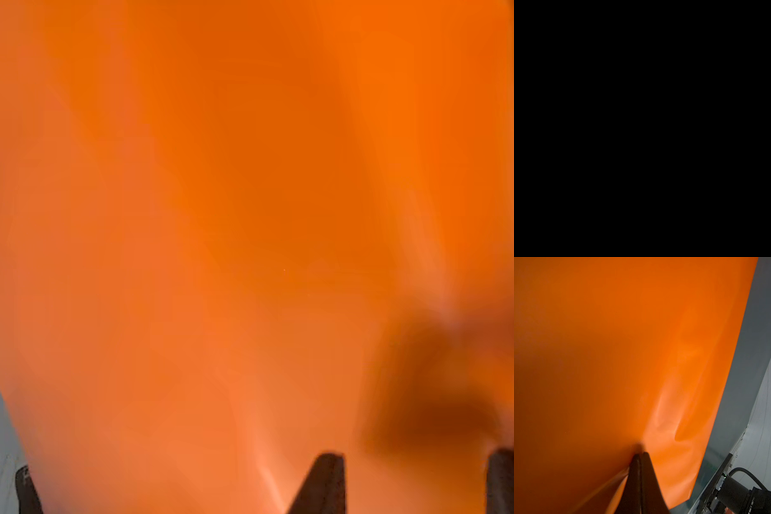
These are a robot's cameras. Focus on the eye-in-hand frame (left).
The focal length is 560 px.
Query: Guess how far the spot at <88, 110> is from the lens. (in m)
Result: Estimated at 0.139 m.
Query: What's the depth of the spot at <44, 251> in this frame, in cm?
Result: It's 18.1 cm away.
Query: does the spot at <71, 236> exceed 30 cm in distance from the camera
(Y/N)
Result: N
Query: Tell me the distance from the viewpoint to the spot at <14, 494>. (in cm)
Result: 75.7 cm from the camera.
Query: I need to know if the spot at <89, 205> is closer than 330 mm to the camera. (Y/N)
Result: Y
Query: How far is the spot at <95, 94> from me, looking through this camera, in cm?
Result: Depth: 13.5 cm.
